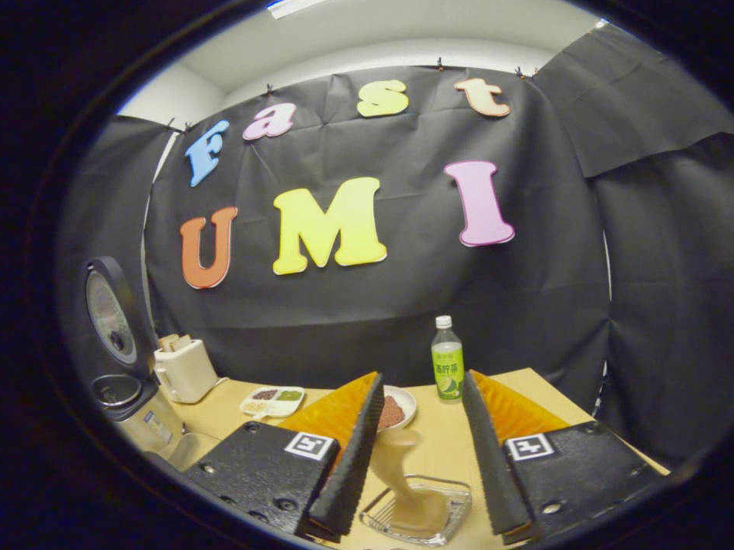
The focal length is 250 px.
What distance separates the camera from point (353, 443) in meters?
0.071

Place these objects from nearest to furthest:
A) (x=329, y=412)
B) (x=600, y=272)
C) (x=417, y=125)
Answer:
(x=329, y=412) → (x=600, y=272) → (x=417, y=125)

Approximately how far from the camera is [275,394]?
0.554 m

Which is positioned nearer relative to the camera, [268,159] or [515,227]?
[515,227]

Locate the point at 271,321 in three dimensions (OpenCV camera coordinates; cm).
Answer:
(-30.9, 16.2, 73.4)

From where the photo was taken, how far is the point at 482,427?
70 mm

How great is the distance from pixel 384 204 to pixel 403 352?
49.4 centimetres

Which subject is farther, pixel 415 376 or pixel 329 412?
pixel 415 376

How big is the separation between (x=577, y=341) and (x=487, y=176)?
67.6 cm

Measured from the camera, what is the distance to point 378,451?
1.021 feet

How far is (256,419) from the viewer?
426mm

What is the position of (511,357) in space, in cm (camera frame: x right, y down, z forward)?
(42.6, 29.0, 61.4)

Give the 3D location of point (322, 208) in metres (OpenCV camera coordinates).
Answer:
(-0.149, -0.239, 0.759)

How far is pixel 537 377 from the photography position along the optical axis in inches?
16.72

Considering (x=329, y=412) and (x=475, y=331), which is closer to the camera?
(x=329, y=412)

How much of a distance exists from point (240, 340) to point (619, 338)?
126.7 centimetres

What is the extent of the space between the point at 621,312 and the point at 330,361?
944mm

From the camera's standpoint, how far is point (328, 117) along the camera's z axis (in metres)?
0.777

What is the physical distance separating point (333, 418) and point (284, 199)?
0.828 m

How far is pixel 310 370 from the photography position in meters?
0.708

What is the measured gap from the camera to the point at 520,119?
581 mm

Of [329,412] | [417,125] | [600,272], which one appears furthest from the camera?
[417,125]

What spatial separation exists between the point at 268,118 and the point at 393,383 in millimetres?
1276
